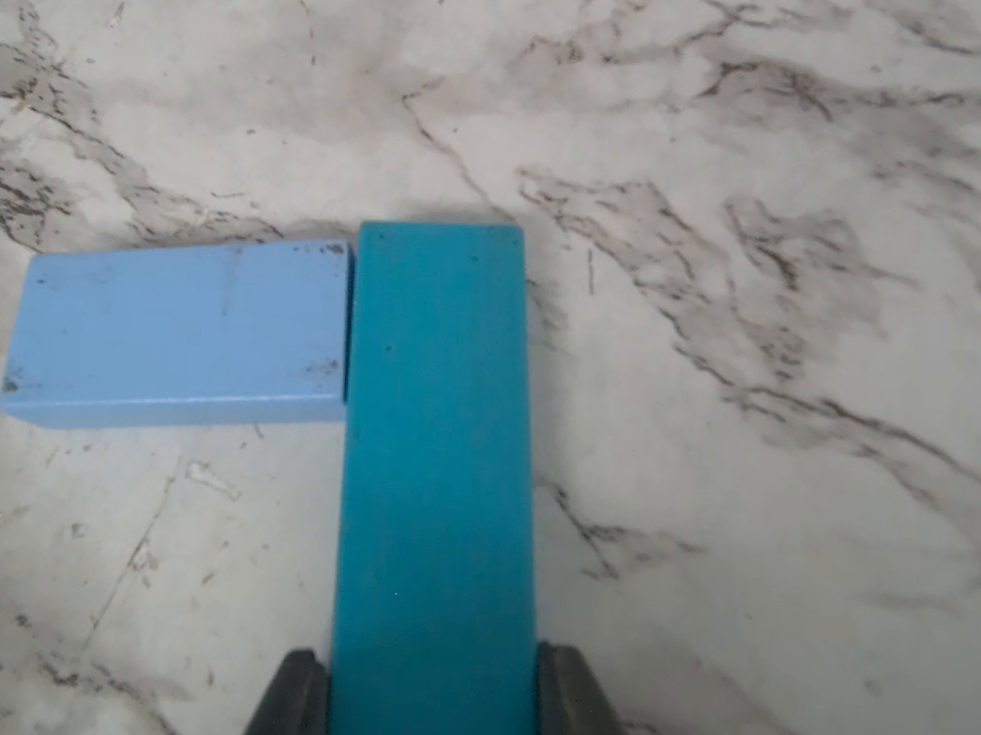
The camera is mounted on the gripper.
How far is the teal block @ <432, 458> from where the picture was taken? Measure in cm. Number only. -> 9.7
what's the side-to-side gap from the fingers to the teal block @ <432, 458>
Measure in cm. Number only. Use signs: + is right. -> 0.2
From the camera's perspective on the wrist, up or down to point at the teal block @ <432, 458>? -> up
